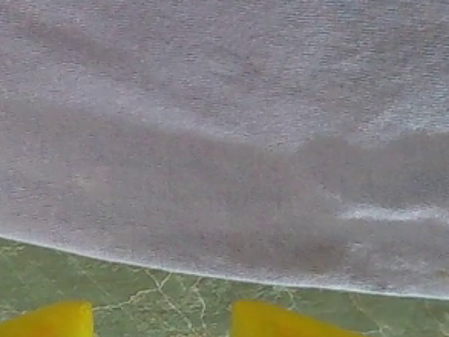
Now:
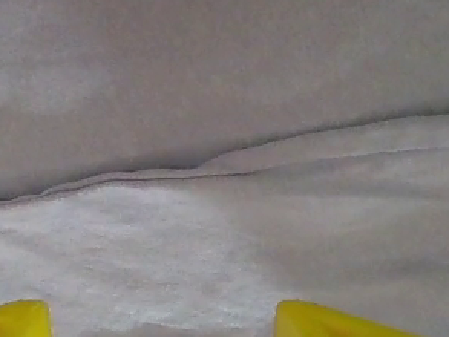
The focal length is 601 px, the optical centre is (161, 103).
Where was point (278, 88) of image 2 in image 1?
out of view
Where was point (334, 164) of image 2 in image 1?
out of view
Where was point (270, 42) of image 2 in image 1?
out of view
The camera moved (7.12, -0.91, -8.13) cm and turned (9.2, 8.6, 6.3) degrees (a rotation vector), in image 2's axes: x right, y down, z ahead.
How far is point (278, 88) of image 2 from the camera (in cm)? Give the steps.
Same point in image 1: out of view, so can't triangulate
Depth by eye ≈ 17.6 cm
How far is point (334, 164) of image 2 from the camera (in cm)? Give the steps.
Same point in image 1: out of view, so can't triangulate
Depth by eye ≈ 18.5 cm
